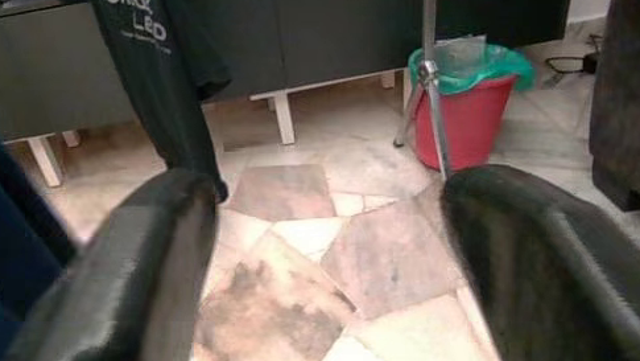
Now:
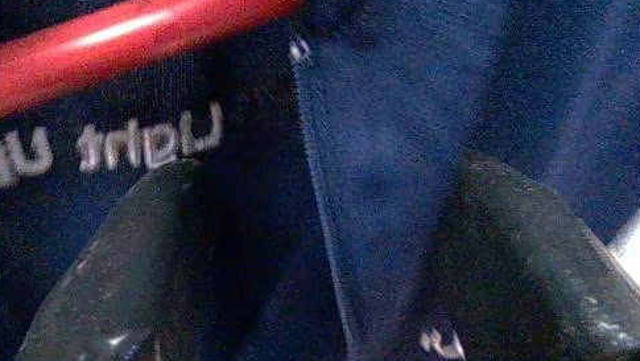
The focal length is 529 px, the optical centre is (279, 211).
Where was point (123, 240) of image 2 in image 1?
on the gripper
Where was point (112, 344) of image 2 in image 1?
moved
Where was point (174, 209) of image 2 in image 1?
on the gripper
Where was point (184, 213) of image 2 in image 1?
on the gripper
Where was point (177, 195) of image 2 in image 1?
on the gripper
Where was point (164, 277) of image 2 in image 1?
on the gripper
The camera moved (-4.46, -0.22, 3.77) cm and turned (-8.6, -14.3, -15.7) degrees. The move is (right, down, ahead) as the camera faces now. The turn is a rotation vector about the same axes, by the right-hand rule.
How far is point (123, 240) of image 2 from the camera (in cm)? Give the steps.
Match in image 1: it moves with the camera, so can't triangulate
Depth: about 6.9 cm
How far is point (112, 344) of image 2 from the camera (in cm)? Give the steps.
Match in image 1: it moved, so can't triangulate
Depth: about 5.7 cm
